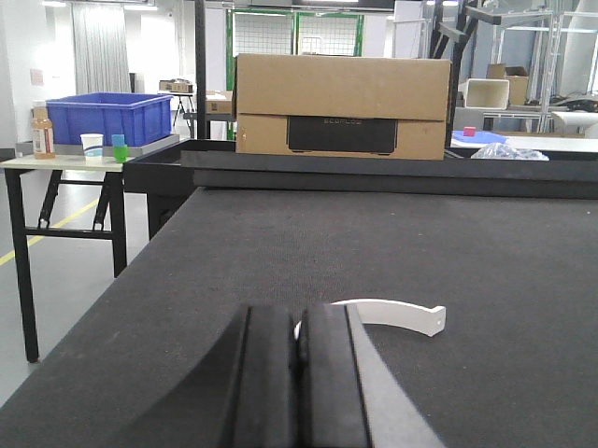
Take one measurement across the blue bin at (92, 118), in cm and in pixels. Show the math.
Physical size ~ 47.0 cm
Edge pixels: (49, 117), (170, 121)
Size in the image = sqrt((170 - 49)**2 + (121 - 117)**2) = 121 px
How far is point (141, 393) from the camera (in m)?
0.361
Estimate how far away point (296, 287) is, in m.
0.543
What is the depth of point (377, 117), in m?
1.014
